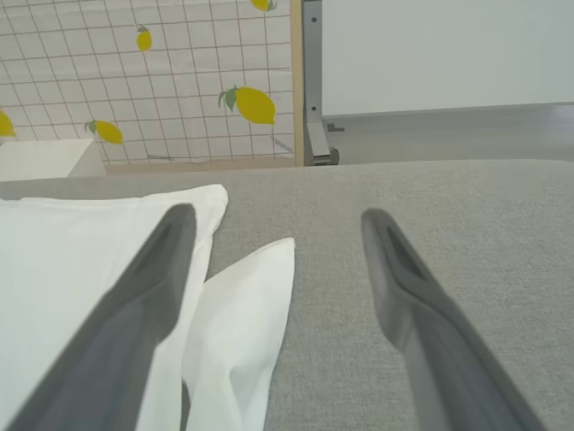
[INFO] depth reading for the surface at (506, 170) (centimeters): 41.3
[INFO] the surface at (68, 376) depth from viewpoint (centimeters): 6.4
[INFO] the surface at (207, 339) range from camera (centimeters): 21.7
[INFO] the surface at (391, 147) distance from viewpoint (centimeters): 109.9
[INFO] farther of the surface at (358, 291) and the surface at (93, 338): surface at (358, 291)
